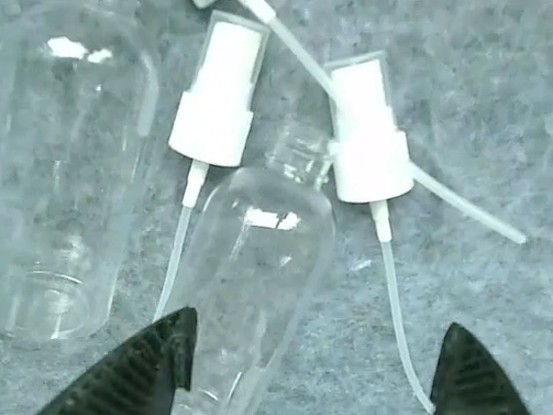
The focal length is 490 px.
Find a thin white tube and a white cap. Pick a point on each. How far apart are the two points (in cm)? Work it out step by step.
Thin white tube: pixel (435, 186), depth ≈ 16.2 cm
White cap: pixel (372, 162), depth ≈ 14.3 cm
Gap across the image ≈ 2.6 cm
Depth gap = 16.2 - 14.3 = 1.9 cm
Total distance = √(gap across the image² + depth gap²) = √(2.6² + 1.9²) = 3.2 cm
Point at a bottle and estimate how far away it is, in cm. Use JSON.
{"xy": [76, 151], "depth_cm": 16.7}
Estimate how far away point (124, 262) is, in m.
0.18
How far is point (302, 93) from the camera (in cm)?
15.6
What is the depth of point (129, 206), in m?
0.17
